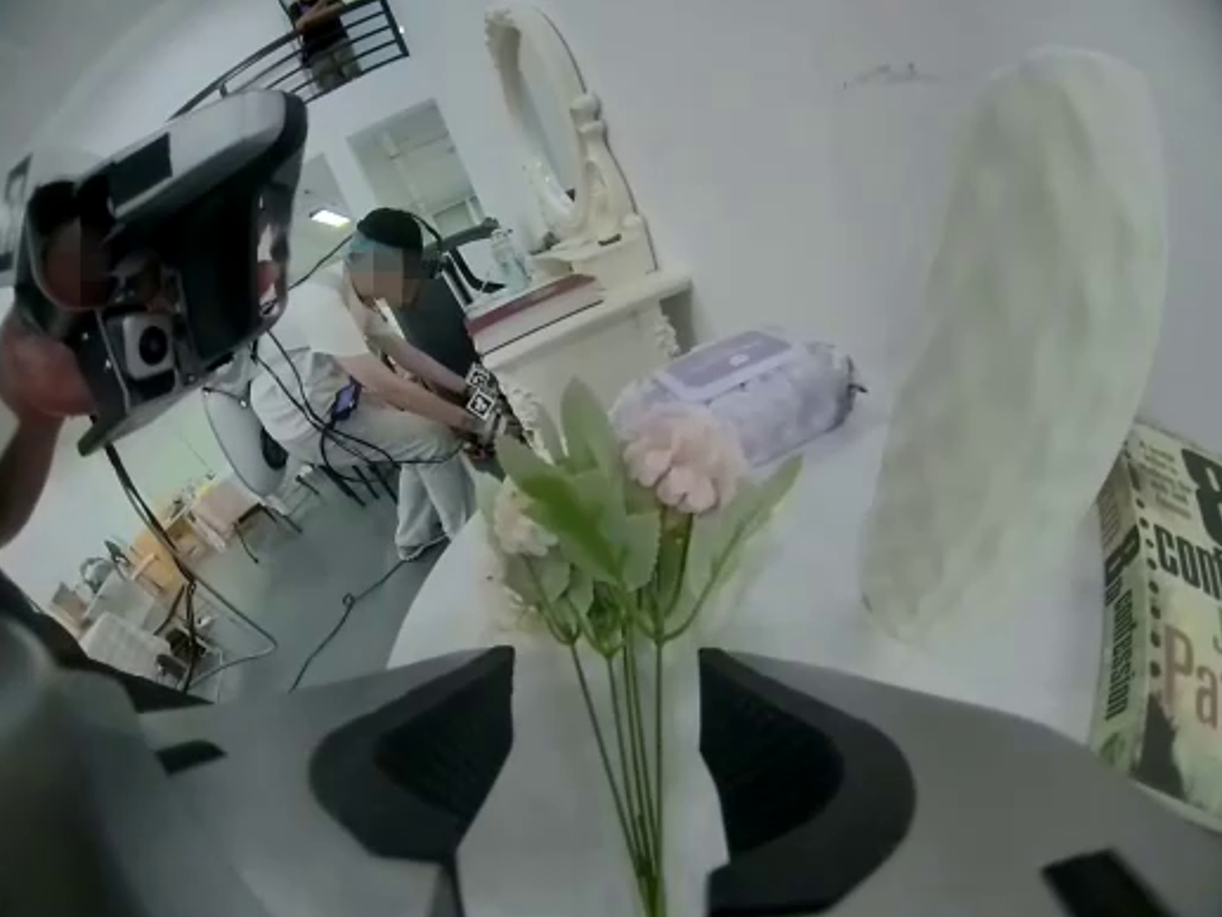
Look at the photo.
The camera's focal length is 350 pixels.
### How broad is the pale pink flower located at <684, 454> (centimeters)? Just the number.
4

### Say the depth of the pale pink flower located at <684, 454>. In centimeters, please. Just the number.
11

